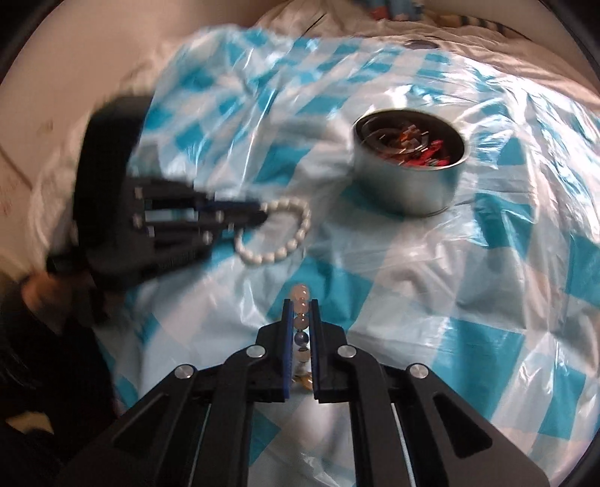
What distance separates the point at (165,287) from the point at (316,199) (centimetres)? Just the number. 14.8
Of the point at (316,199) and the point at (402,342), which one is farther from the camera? point at (316,199)
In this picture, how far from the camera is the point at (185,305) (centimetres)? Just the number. 15.7
